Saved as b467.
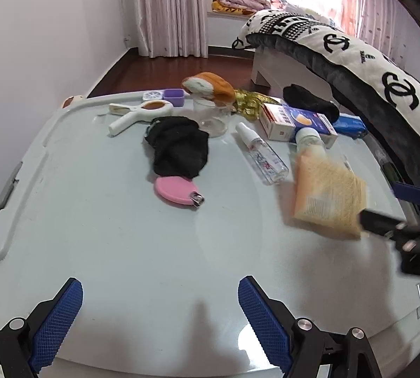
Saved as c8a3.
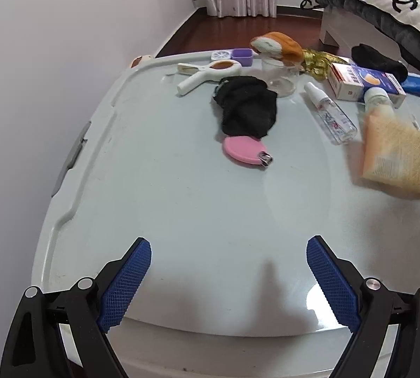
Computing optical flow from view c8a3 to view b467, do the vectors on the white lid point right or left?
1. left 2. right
1. left
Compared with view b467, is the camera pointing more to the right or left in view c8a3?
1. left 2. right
1. left
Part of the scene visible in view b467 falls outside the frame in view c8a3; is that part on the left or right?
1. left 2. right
2. right
